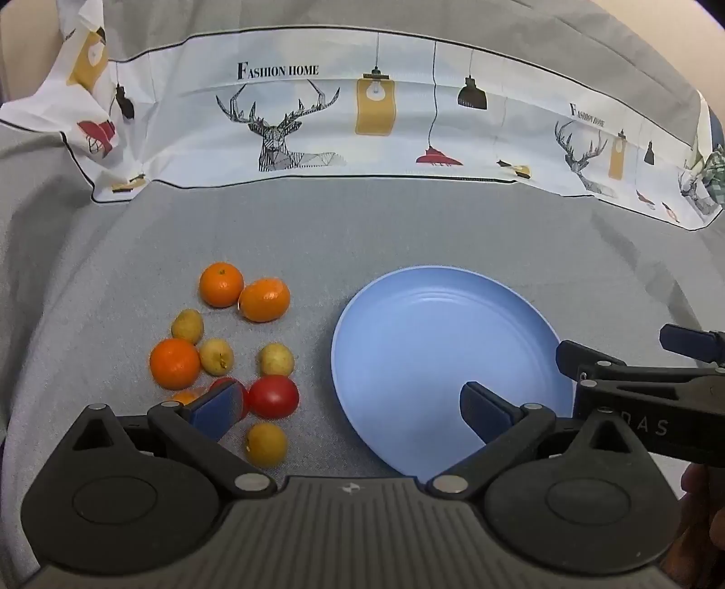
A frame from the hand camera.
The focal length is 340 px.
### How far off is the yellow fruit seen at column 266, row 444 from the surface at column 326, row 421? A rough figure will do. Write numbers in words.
Five centimetres

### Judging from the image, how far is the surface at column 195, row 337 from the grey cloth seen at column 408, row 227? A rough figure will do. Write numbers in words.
Twenty-six centimetres

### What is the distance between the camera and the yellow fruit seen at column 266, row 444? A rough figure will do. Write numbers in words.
Nineteen centimetres

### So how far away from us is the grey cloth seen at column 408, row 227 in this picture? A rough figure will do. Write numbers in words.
Thirty-eight centimetres

